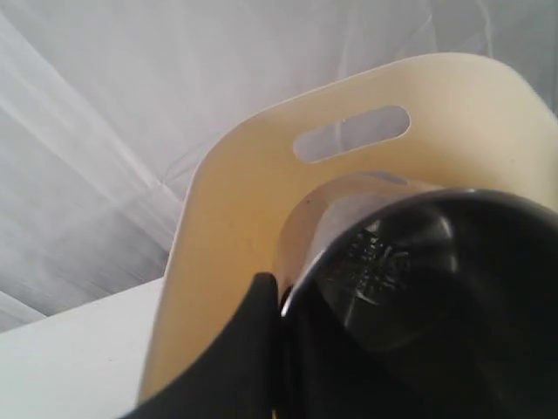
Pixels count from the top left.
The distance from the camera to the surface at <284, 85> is 36.4 cm.
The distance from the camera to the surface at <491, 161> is 24.4 cm.
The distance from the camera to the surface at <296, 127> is 27.4 cm.
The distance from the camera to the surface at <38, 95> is 34.4 cm.
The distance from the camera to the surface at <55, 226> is 44.8 cm.
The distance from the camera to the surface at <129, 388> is 35.8 cm.
